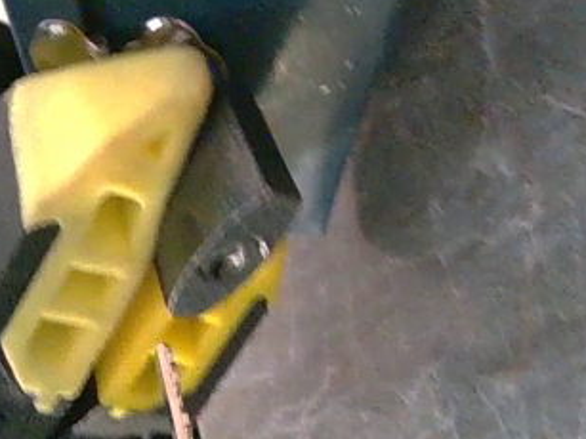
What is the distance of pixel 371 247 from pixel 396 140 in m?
0.032

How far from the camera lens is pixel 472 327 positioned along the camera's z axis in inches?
6.89

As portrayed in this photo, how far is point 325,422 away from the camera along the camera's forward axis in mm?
223

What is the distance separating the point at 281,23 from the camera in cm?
14.0

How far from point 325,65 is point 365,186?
0.083m

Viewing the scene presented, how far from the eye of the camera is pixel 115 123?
0.404 feet

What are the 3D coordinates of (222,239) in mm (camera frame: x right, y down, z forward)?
(-12, 3, 120)

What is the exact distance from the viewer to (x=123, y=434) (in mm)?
150

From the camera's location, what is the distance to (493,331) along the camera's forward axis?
168 millimetres

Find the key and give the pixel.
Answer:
[176, 413]

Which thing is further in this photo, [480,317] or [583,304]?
[480,317]

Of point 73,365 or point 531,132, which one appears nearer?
point 73,365

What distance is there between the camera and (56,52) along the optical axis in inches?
5.80

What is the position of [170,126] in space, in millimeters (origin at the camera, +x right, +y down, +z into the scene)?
(-21, -16, 124)

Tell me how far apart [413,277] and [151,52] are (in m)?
0.098

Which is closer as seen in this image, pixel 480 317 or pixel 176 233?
pixel 176 233

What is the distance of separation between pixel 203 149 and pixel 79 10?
1.55 inches

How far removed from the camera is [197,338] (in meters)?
0.144
